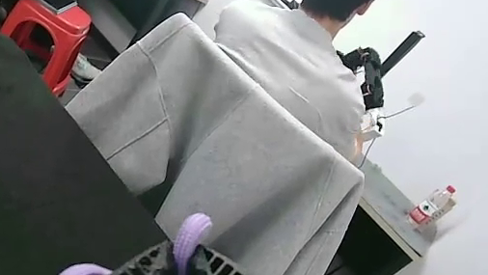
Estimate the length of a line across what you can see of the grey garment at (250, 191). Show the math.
Real span ≈ 55.8 cm
Edges: (109, 66), (329, 261)
Apparent span = √((329 − 109)² + (261 − 66)²) = 294 px
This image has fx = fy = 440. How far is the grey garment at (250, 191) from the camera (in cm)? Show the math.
Distance from the camera = focal length × real span / apparent span = 440 × 55.8 / 294 = 83.5 cm
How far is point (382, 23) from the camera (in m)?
1.94
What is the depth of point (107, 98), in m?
0.81
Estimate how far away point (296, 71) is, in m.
0.89
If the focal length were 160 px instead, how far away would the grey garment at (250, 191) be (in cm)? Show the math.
Distance from the camera = focal length × real span / apparent span = 160 × 55.8 / 294 = 30.4 cm
